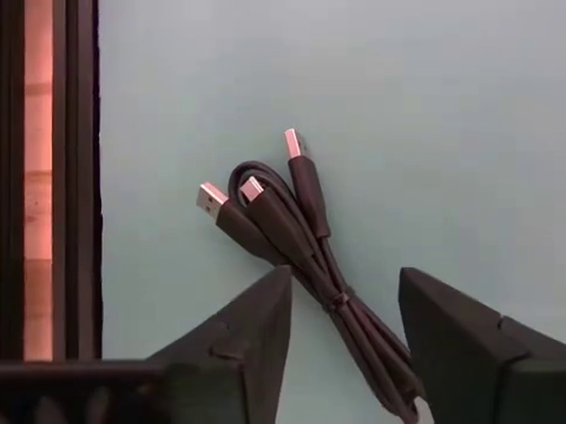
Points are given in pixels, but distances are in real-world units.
Prompt: How far is point (480, 312) located from point (294, 31)?
Response: 13.7 centimeters

Prompt: Tell me the distance between the camera and point (66, 209).
Response: 17.8 centimeters

Prompt: Looking at this photo, what's the depth of point (223, 77)?
Response: 16.9 centimeters

Prompt: Depth to point (294, 31), please.
Response: 16.3 centimeters

Prompt: I wonder if point (360, 224) is further away from the camera than point (480, 312). Return a boolean.
Response: true

